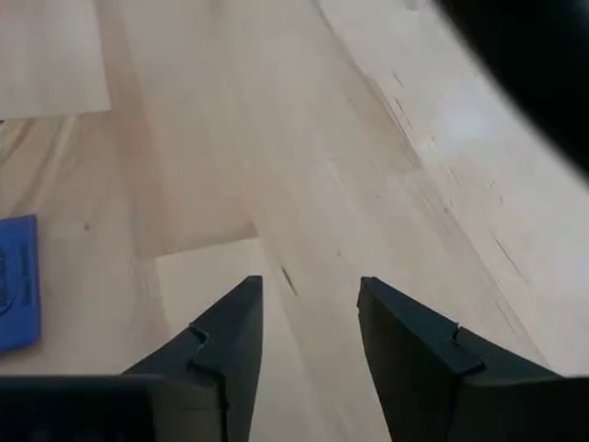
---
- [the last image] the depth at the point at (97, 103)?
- approximately 17.8 cm
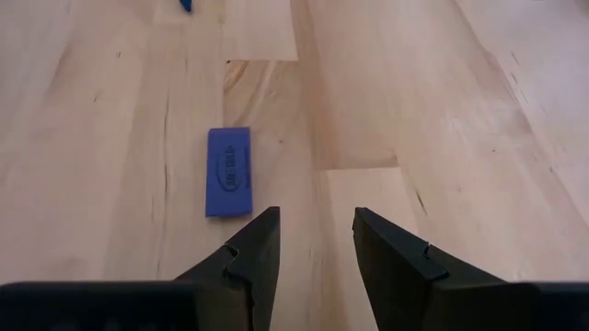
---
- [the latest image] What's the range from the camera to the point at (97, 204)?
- approximately 13.3 cm
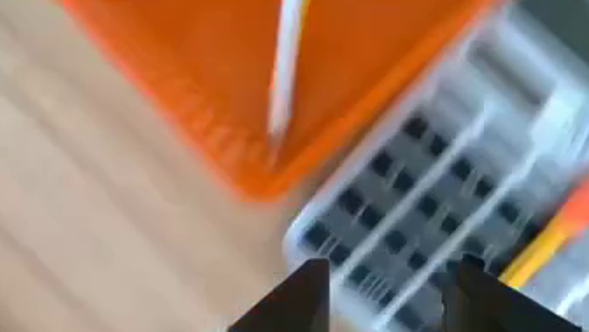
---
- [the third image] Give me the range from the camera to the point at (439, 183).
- approximately 19.2 cm
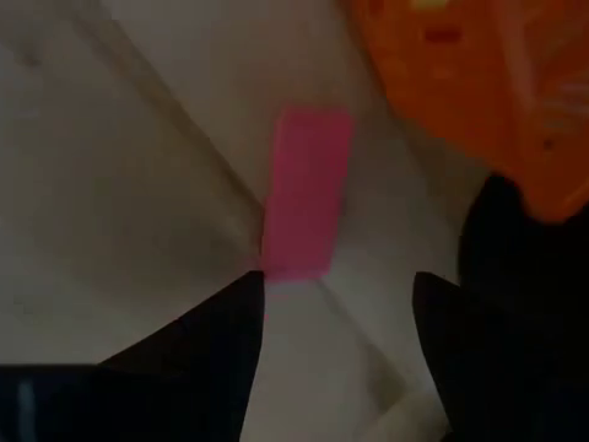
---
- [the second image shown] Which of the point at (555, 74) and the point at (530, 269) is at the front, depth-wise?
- the point at (530, 269)
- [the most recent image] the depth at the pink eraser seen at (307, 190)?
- approximately 11.5 cm
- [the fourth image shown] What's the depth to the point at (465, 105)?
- approximately 8.3 cm
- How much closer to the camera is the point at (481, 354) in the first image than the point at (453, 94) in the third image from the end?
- 12.4 cm
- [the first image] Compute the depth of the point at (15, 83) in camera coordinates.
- approximately 17.3 cm
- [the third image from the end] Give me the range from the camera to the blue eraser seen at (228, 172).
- approximately 14.0 cm
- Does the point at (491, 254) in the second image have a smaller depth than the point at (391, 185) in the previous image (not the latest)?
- yep
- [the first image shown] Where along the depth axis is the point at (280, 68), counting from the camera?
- approximately 22.0 cm
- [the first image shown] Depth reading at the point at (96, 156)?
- approximately 16.2 cm
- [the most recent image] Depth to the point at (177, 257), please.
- approximately 10.8 cm
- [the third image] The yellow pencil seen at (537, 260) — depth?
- approximately 18.7 cm
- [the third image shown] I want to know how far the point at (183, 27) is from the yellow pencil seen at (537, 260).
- approximately 15.3 cm
